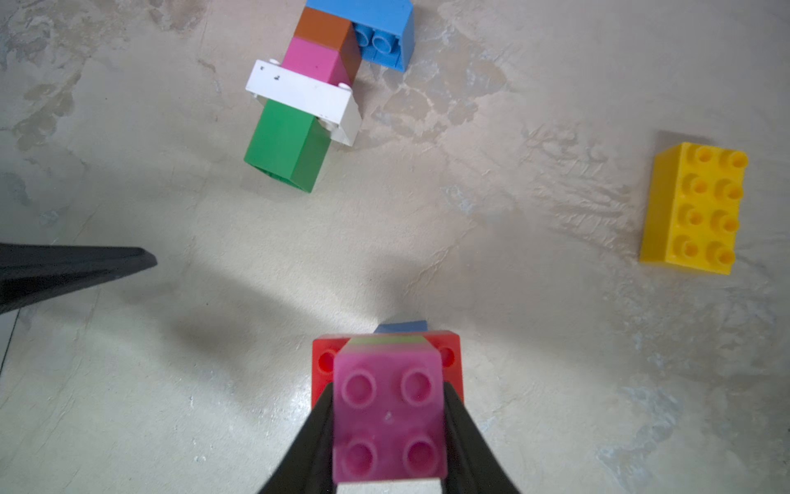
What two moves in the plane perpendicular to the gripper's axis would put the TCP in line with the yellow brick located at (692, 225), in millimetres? right: 160, then up: 30
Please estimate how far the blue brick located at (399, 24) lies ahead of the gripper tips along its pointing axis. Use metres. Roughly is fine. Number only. 0.14
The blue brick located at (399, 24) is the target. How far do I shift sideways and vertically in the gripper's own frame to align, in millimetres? right: 4, then up: 123
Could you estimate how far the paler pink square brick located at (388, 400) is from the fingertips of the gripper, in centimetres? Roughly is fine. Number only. 2
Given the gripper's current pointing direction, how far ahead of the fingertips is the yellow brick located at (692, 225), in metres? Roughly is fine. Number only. 0.08
